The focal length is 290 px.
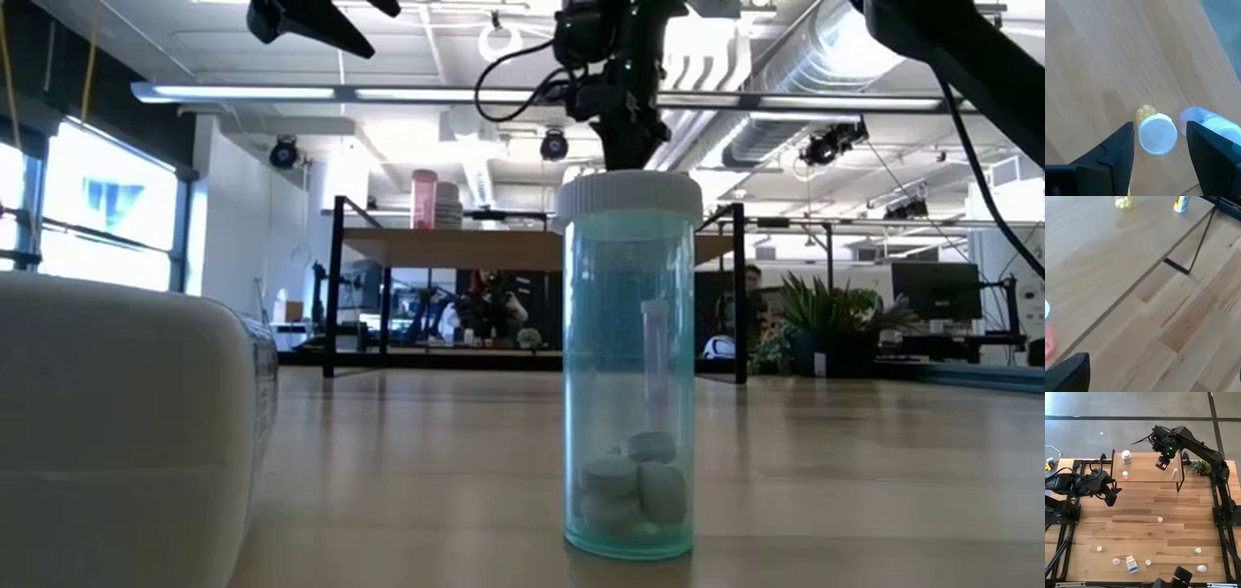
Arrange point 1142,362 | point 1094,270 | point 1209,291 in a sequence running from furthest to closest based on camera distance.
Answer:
point 1209,291 → point 1142,362 → point 1094,270

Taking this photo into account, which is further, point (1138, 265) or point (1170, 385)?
point (1170, 385)

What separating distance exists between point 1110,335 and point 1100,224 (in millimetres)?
167

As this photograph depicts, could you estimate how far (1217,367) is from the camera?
0.43 m

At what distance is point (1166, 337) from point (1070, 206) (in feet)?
0.77

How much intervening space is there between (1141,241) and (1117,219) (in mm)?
50

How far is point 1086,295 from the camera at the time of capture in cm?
30.5

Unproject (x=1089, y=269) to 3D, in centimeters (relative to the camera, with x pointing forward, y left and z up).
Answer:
(32.8, 5.9, 2.7)

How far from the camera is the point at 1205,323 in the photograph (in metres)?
0.48

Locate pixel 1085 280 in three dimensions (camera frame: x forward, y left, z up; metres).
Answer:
(0.317, 0.061, 0.014)

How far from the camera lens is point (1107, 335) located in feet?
1.47

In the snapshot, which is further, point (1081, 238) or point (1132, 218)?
point (1132, 218)

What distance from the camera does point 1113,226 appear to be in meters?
0.38

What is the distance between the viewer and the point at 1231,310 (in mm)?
511

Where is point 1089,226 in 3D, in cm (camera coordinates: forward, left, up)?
(37.2, 6.6, 8.3)

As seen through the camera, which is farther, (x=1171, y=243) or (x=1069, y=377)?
(x=1171, y=243)

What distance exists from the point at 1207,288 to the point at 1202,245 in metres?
0.12

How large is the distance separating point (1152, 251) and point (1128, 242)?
1.24 inches

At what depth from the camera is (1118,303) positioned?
311 mm

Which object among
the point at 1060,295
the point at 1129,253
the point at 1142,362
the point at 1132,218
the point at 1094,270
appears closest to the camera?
the point at 1060,295

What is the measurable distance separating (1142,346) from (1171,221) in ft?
0.61

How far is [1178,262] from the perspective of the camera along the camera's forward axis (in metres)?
0.57

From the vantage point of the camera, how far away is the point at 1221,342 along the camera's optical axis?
466mm
